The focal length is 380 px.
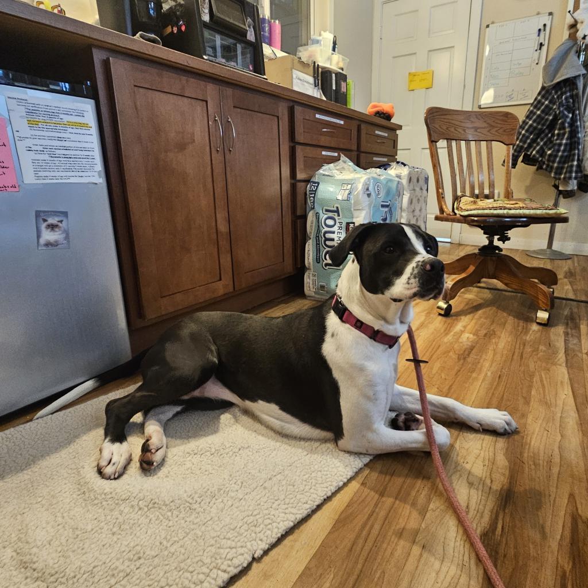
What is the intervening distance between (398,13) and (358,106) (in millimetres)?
1065

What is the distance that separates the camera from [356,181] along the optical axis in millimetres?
2248

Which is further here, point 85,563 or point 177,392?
point 177,392

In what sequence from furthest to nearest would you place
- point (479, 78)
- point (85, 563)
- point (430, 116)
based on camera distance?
point (479, 78), point (430, 116), point (85, 563)

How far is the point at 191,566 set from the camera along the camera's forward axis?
733mm

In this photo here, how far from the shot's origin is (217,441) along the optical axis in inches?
43.7

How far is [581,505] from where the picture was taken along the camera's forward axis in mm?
875

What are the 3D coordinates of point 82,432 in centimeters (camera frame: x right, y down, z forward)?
(-64, 42, 116)

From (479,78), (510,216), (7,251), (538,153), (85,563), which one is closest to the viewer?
(85,563)

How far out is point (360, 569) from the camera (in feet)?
2.42

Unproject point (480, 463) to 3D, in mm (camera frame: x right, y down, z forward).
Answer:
(490, 444, 1008)

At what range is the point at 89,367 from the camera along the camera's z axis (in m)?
1.41

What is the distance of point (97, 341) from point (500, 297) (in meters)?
2.24

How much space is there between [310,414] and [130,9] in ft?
5.81

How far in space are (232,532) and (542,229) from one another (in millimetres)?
4323

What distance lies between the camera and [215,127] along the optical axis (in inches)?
67.8

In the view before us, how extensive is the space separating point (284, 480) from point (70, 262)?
99cm

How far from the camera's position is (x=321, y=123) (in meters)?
2.47

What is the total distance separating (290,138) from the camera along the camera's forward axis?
2262 millimetres

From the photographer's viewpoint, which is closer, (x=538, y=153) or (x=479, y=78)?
(x=538, y=153)

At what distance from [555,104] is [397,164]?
1525 mm

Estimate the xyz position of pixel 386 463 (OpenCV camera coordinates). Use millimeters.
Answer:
(243, 447, 1015)
